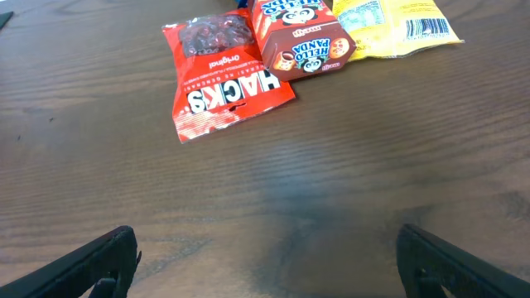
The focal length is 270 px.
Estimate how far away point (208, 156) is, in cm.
24.0
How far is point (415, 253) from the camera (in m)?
0.081
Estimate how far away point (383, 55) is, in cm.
25.9
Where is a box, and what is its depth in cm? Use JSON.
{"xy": [306, 45], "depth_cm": 23.3}
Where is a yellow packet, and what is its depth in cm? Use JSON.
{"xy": [394, 27], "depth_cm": 26.1}
